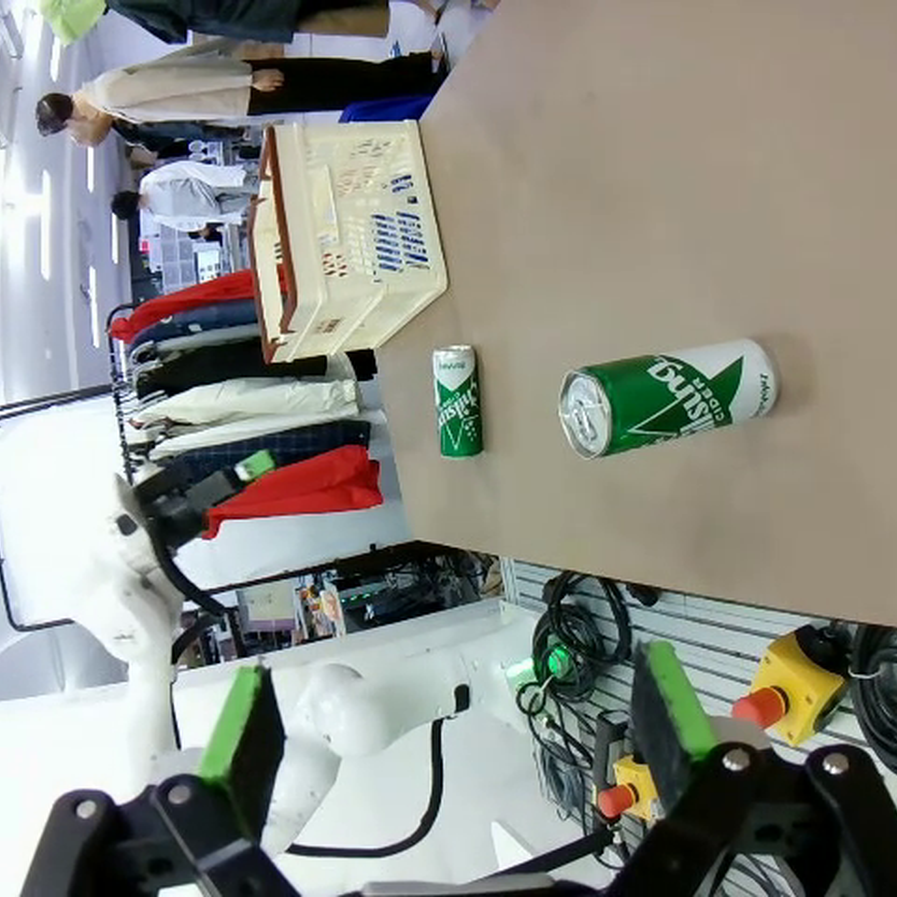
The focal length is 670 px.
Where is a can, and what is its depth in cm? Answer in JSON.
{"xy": [647, 400], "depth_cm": 35.1}
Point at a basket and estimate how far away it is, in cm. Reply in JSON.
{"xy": [344, 228], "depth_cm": 79.9}
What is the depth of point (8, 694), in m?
2.751
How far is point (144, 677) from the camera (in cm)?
75.3
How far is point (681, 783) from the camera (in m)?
0.100
